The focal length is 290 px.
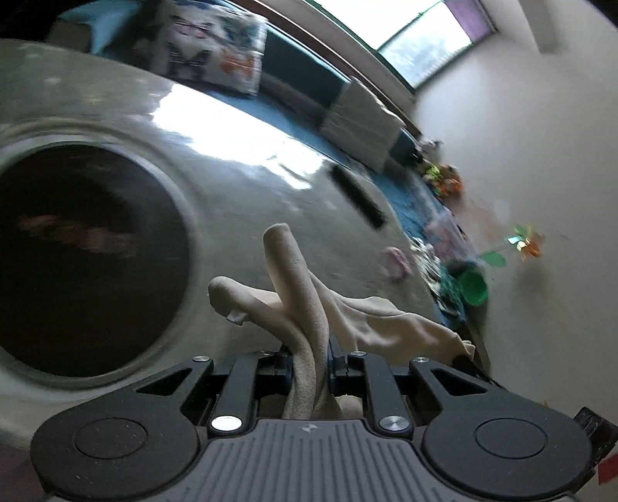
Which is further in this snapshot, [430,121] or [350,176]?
[430,121]

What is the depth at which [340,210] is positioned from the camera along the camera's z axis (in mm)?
498

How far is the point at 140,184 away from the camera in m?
0.242

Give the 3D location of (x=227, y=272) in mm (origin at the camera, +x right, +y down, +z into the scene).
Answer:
(-79, 1, 263)

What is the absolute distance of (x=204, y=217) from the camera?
27.8cm

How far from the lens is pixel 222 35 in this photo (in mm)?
982

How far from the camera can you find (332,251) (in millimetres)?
408

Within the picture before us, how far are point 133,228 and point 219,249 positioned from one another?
88 millimetres

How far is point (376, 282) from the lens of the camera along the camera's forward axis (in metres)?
0.450

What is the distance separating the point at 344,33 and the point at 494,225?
6.478 ft

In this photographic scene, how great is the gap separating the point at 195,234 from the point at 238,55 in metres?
1.331

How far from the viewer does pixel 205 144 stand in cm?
34.0

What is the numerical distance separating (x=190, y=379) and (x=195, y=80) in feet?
4.540

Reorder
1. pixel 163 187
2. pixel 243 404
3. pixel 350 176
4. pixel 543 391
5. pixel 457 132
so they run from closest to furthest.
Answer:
pixel 243 404, pixel 163 187, pixel 350 176, pixel 543 391, pixel 457 132

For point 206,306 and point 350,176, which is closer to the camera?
point 206,306

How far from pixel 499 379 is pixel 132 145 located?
2107 millimetres

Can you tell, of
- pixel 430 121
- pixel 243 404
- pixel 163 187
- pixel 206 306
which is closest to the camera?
pixel 243 404

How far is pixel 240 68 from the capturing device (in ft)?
3.663

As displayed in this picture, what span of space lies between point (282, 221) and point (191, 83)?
1132 millimetres

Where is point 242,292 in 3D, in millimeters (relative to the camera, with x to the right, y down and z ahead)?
(-33, 10, 136)

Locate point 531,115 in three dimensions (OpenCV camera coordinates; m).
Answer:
(1.789, -1.269, 1.548)

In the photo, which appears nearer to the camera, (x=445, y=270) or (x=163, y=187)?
(x=163, y=187)

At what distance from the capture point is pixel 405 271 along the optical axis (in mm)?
504
